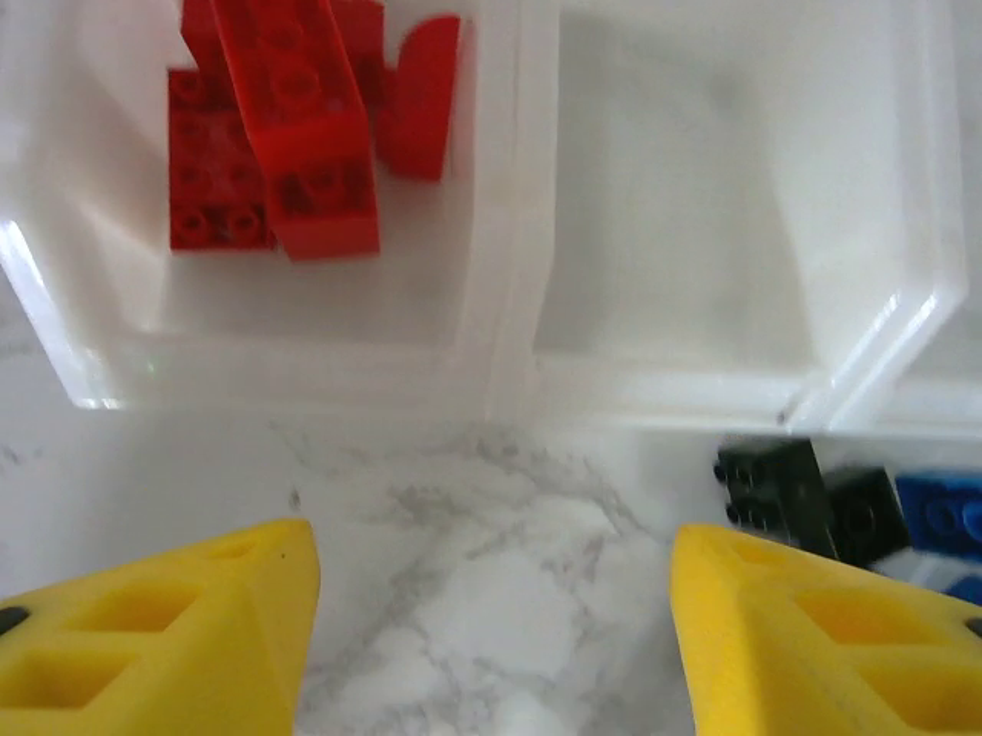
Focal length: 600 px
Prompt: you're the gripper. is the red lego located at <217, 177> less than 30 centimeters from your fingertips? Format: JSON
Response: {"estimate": true}

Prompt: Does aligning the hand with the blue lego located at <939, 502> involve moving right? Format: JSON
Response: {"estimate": true}

